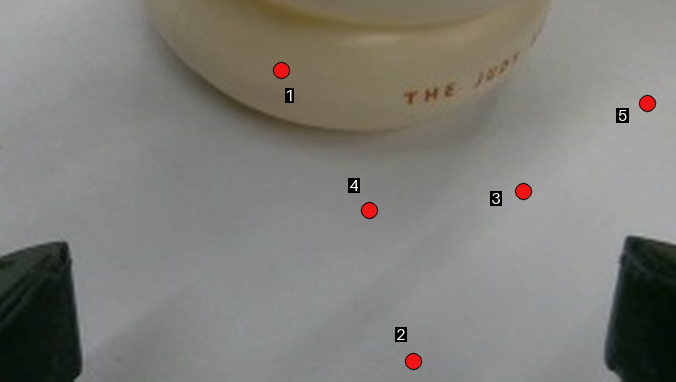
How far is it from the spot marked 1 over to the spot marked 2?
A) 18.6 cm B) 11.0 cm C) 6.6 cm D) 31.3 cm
C
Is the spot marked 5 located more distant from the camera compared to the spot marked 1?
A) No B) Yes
B
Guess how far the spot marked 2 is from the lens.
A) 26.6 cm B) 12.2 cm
B
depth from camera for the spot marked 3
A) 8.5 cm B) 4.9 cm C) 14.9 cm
C
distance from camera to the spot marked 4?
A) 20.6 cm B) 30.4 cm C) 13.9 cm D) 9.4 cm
C
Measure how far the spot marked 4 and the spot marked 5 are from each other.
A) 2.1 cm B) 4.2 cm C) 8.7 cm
C
